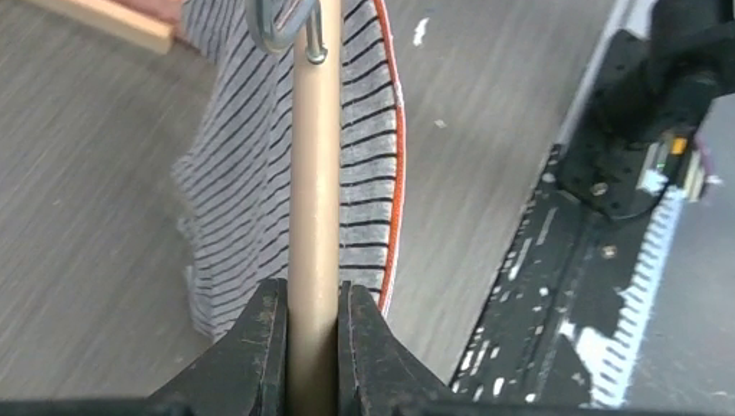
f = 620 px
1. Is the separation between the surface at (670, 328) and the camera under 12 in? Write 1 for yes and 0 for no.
0
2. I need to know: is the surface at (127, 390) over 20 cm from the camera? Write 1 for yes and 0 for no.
1
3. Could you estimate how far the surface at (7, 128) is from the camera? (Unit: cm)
42.0 cm
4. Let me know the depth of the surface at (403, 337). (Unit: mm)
459 mm
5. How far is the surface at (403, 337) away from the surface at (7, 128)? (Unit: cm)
32.1 cm
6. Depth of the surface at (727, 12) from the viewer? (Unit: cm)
45.7 cm
